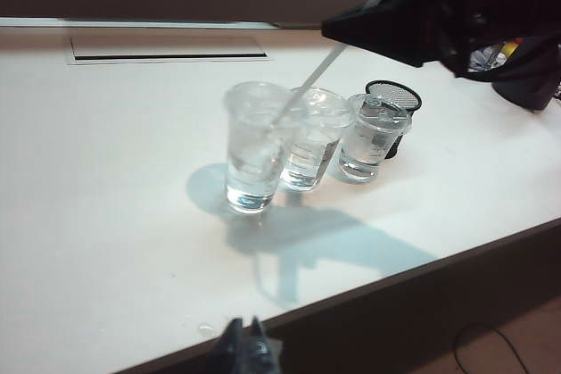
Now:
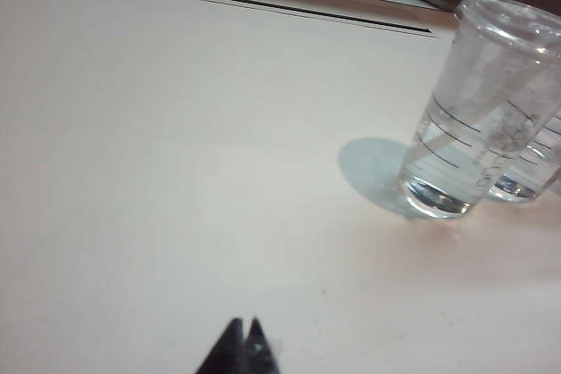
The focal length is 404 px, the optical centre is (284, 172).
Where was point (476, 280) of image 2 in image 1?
[268, 247]
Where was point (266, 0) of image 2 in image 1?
[125, 52]
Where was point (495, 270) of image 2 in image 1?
[281, 238]
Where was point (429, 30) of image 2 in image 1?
[265, 54]
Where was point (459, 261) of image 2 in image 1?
[260, 237]
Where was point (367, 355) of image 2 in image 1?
[198, 303]
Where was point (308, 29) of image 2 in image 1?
[163, 76]
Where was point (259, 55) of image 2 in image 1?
[124, 111]
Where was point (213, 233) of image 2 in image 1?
[101, 256]
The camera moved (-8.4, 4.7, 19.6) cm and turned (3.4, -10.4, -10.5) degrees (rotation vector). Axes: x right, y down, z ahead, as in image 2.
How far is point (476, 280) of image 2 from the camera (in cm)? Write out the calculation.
Match in image 1: (268, 247)
Lens distortion: small
With the camera's turn undone = (268, 247) rotated by (-3.4, 10.4, 10.5) degrees = (326, 275)
Parallax in x = 326 - 476 = -150 px
Pixels from centre = 326 - 284 = 42 px
Depth = (focal length * move right - pixels from centre * move ahead) / parallax = (404 * (-8.4) - 42 * 19.6) / (-150) = (-3393.6 - 823.2) / (-150) = -4216.8 / (-150) = 28.1 cm
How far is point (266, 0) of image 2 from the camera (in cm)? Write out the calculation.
Match in image 1: (125, 52)
Lens distortion: small
With the camera's turn undone = (125, 52) rotated by (-3.4, 10.4, 10.5) degrees = (227, 64)
Parallax in y = 64 - 0 = 64 px
Pixels from centre = 64 - 172 = -108 px
Depth = (focal length * move down - pixels from centre * move ahead) / parallax = (404 * 4.7 - (-108) * 19.6) / 64 = (1898.8 - (-2116.8)) / 64 = 4015.6 / 64 = 62.7 cm
